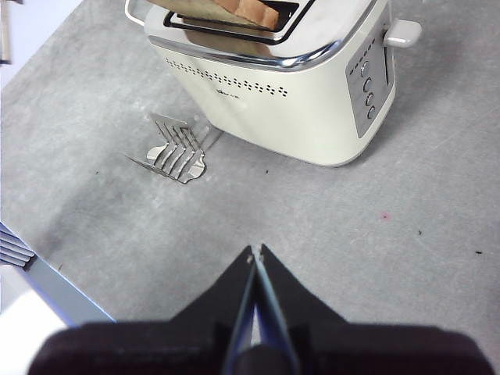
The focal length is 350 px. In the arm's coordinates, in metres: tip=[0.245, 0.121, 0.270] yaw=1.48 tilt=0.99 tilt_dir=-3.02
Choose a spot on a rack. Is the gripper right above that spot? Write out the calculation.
Rack: at (179, 148)
Where the gripper would land: (338, 367)
Gap right in the picture ≈ -0.202 m
Gap up in the picture ≈ 0.304 m
Picture right, in the arm's axes = (cos(yaw), sin(yaw)) = (cos(1.48), sin(1.48)) = (0.091, 0.996)
Picture up, in the arm's axes = (-sin(yaw), cos(yaw)) = (-0.996, 0.091)
Move = gap right × picture right + gap up × picture up = -0.202 × (0.091, 0.996) + 0.304 × (-0.996, 0.091) = (-0.321, -0.174) m
Goal = tip + move = (0.245, 0.121) + (-0.321, -0.174) = (-0.076, -0.053) m
Length of the move = √((-0.321)² + (-0.174)²) = 0.365 m
Lined up (within 0.02 m)? 0.365 ≥ 0.02, so no
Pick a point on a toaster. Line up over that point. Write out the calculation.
Toaster: at (312, 93)
Where the gripper would land: (338, 367)
Gap right in the picture ≈ 0.018 m, after correcting for the viewing angle (in raw pixels, the point is left of the landing spot)
Gap up in the picture ≈ 0.196 m
Picture right, in the arm's axes = (cos(yaw), sin(yaw)) = (cos(1.48), sin(1.48)) = (0.091, 0.996)
Picture up, in the arm's axes = (-sin(yaw), cos(yaw)) = (-0.996, 0.091)
Move = gap right × picture right + gap up × picture up = 0.018 × (0.091, 0.996) + 0.196 × (-0.996, 0.091) = (-0.194, 0.036) m
Goal = tip + move = (0.245, 0.121) + (-0.194, 0.036) = (0.051, 0.157) m
Length of the move = √((-0.194)² + 0.036²) = 0.197 m
Lined up already (within 0.02 m)? 0.197 ≥ 0.02, so no
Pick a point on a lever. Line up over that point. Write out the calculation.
Lever: at (401, 30)
Where the gripper would land: (338, 367)
Gap right in the picture ≈ 0.103 m
Gap up in the picture ≈ 0.248 m
Picture right, in the arm's axes = (cos(yaw), sin(yaw)) = (cos(1.48), sin(1.48)) = (0.091, 0.996)
Picture up, in the arm's axes = (-sin(yaw), cos(yaw)) = (-0.996, 0.091)
Move = gap right × picture right + gap up × picture up = 0.103 × (0.091, 0.996) + 0.248 × (-0.996, 0.091) = (-0.238, 0.125) m
Goal = tip + move = (0.245, 0.121) + (-0.238, 0.125) = (0.007, 0.246) m
Length of the move = √((-0.238)² + 0.125²) = 0.269 m
Lined up already (within 0.02 m)? 0.269 ≥ 0.02, so no
